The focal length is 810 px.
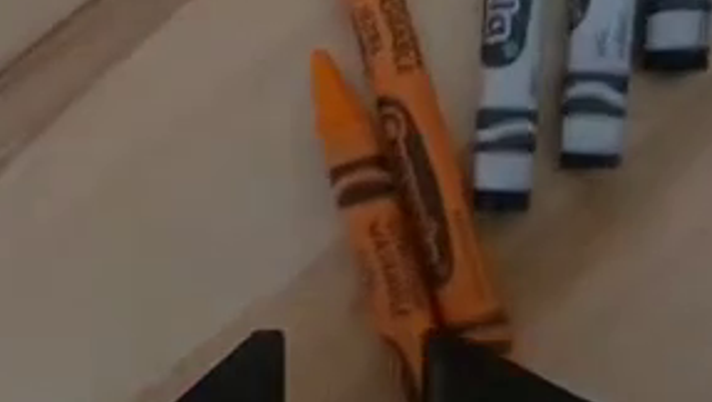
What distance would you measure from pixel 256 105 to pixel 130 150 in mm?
22

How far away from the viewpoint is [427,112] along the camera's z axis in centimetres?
12.2

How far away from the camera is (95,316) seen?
0.436 ft

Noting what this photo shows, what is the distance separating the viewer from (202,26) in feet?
0.43

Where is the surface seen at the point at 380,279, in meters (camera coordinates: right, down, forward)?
(0.004, 0.012, 0.124)

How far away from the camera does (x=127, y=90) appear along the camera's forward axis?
0.13m

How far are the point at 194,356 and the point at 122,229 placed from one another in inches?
0.96

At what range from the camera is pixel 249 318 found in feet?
0.43

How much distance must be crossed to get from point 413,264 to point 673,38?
0.166ft

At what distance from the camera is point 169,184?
0.432 feet

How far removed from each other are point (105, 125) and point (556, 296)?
0.08 metres

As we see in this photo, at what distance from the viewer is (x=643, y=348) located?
0.13 m

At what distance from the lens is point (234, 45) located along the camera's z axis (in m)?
0.13

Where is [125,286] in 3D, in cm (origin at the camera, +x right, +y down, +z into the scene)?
(-3.9, 1.4, 13.3)

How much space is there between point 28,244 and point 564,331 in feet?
0.29

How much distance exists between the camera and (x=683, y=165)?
0.422 feet

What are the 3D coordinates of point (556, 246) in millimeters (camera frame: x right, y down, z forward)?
(31, 7, 130)

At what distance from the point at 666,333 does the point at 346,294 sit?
2.00 inches
